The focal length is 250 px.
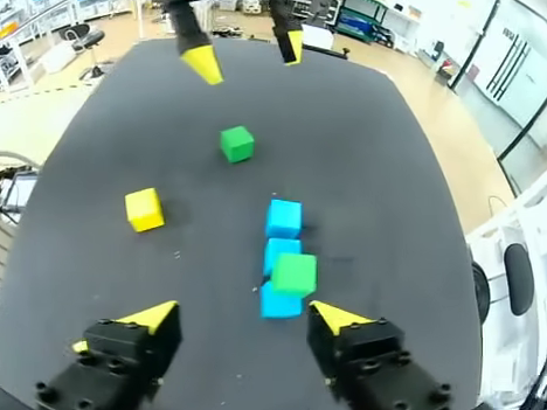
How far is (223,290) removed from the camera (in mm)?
222

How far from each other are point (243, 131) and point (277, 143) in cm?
5.8

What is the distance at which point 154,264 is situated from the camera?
220 mm

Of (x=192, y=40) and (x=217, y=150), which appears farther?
(x=217, y=150)

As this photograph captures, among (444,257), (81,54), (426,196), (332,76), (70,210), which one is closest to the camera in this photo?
(70,210)

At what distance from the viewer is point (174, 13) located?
0.153 metres

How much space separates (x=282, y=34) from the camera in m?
0.214

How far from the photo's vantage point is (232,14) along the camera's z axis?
2.784 meters

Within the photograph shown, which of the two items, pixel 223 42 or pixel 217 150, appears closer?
pixel 217 150

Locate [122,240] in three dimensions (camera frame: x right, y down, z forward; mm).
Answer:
(-159, 36, 224)

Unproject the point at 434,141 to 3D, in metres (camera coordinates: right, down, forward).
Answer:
(1.517, -0.605, 1.911)

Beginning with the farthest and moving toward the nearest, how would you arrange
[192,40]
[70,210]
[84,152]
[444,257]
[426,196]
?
[426,196] > [444,257] > [84,152] > [70,210] > [192,40]

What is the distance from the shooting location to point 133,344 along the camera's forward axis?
0.186ft

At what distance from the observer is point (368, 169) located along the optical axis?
1.128ft

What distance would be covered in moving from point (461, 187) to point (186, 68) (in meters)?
2.185

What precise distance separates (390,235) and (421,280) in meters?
0.075

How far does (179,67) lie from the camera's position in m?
0.406

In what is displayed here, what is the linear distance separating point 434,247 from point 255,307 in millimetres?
265

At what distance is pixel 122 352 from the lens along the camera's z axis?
0.054m

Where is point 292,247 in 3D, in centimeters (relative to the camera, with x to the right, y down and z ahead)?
(1.8, 3.9, 22.8)

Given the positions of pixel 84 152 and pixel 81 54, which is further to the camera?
pixel 81 54

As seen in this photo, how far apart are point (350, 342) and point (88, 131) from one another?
1.354 feet

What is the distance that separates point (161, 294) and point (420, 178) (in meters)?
0.411
